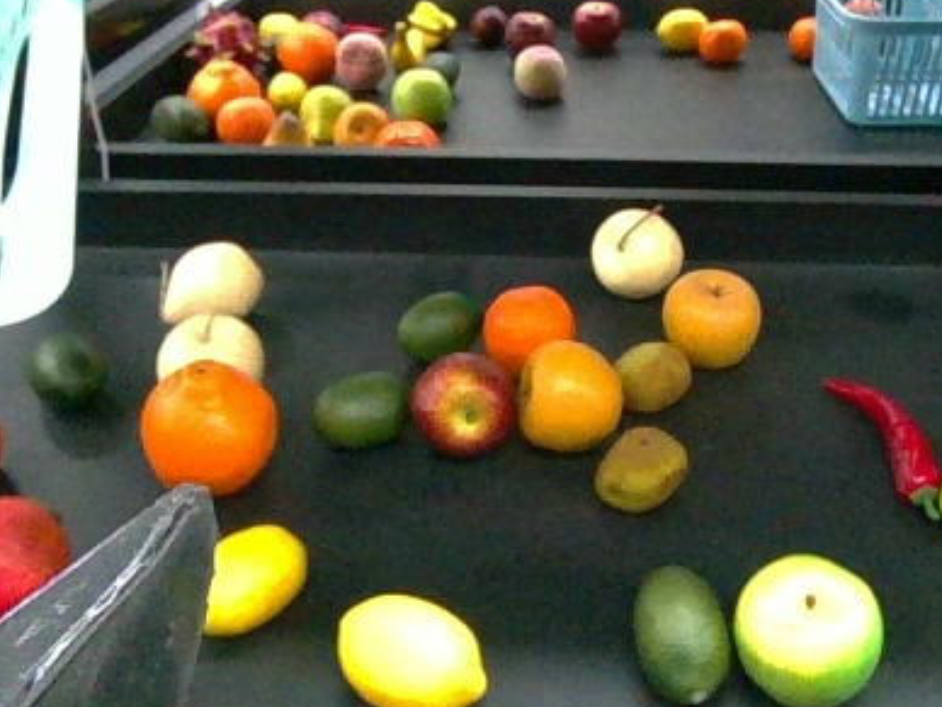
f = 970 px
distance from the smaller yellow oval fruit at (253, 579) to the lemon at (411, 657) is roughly 0.125 meters
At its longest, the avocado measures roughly 0.084 meters.
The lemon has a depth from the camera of 0.543 meters.
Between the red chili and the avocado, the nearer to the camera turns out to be the avocado.
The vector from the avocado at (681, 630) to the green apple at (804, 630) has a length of 0.070 meters.
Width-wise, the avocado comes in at 0.056 meters.
